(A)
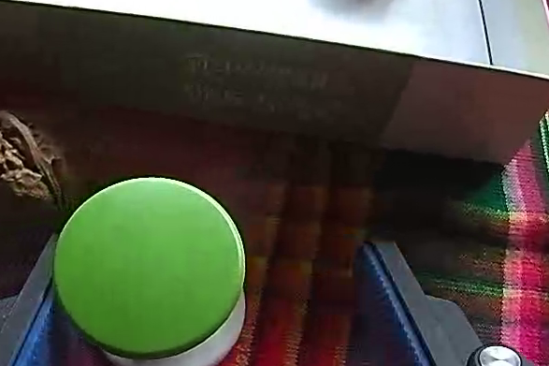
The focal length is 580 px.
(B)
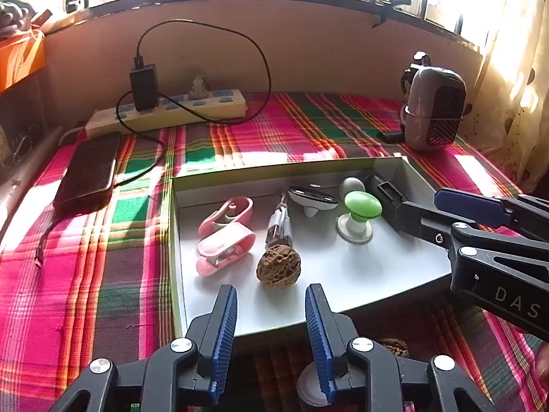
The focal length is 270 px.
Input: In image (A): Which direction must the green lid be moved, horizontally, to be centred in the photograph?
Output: Right
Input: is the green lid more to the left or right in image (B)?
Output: Right
